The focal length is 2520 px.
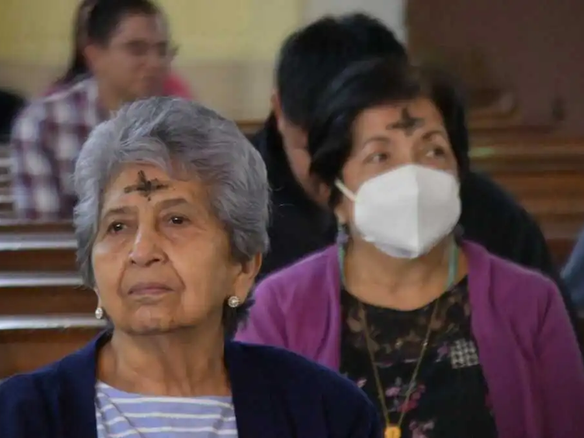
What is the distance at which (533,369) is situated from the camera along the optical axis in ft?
11.3

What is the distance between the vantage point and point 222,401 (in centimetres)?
271

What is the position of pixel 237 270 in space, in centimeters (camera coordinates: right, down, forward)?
(-6, 6, 278)

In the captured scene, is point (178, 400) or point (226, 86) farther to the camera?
point (226, 86)

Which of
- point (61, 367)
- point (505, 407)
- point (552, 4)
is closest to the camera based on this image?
point (61, 367)

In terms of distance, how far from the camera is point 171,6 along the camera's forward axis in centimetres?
1468

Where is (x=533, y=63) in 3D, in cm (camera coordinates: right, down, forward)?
(132, -85, 1380)

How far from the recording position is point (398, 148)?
3.51m

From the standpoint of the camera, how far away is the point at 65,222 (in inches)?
242

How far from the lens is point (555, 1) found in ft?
44.8

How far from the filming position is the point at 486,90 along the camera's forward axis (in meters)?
13.9

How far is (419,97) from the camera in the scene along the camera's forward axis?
3516 mm

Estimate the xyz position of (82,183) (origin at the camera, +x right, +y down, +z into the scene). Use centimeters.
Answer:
(-23, -4, 274)

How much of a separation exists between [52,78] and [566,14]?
3045 millimetres

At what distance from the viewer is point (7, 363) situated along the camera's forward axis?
4.60 m

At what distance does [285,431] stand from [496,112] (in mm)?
10710

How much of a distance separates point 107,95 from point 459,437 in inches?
133

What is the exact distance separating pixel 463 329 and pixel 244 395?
33.8 inches

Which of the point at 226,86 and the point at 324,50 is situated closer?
the point at 324,50

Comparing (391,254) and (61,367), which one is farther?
(391,254)

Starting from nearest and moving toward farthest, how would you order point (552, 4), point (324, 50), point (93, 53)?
point (324, 50), point (93, 53), point (552, 4)

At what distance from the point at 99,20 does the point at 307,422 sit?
406 cm

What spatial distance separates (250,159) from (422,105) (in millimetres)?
795
